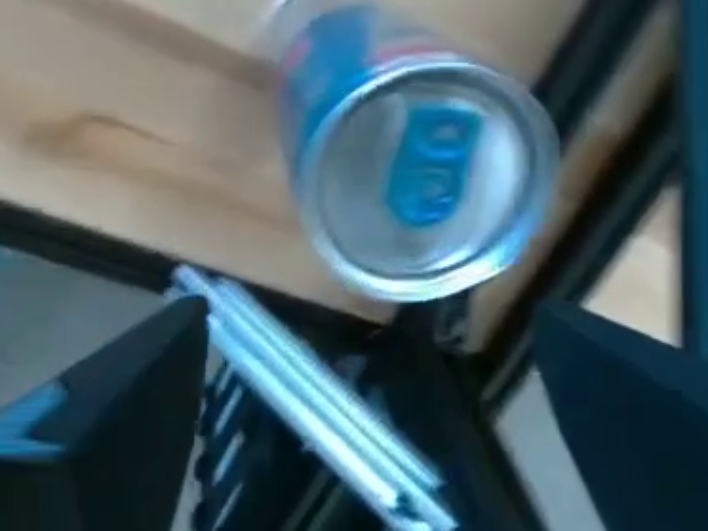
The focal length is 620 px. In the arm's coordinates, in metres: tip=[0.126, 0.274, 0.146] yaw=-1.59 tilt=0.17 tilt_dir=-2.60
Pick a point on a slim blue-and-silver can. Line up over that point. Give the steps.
Slim blue-and-silver can: pixel (419, 137)
Going straight down, the gripper lands at: (365, 241)
Gap right in the picture ≈ 0.011 m
Gap up in the picture ≈ 0.023 m
Picture right, in the arm's axes = (cos(yaw), sin(yaw)) = (cos(-1.59), sin(-1.59)) = (-0.019, -1.000)
Picture up, in the arm's axes = (-sin(yaw), cos(yaw)) = (1.000, -0.019)
Move = gap right * picture right + gap up * picture up = 0.011 * (-0.019, -1.000) + 0.023 * (1.000, -0.019) = (0.023, -0.011) m
Target = tip + move = (0.126, 0.274) + (0.023, -0.011) = (0.149, 0.263) m
Distance to move = sqrt(0.023^2 + (-0.011)^2) = 0.025 m
Lined up before moving (within 0.02 m)? 0.025 >= 0.02, so no
